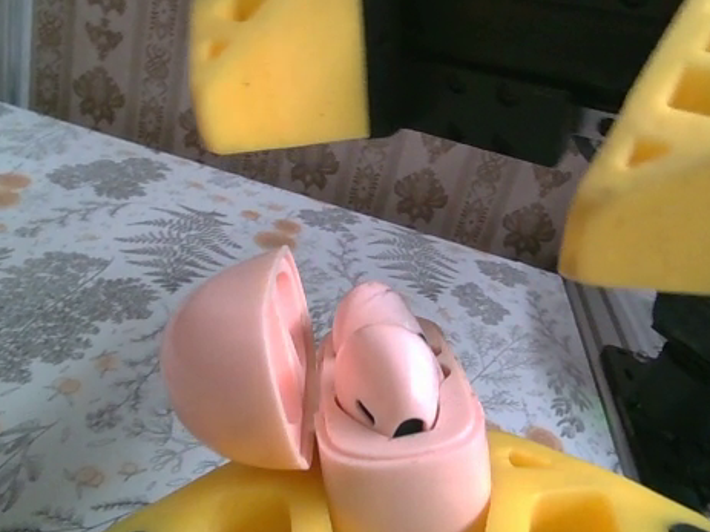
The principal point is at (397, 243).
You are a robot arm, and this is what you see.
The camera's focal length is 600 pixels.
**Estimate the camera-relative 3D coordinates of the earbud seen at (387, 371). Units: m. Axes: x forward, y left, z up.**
(0.068, 0.001, -0.015)

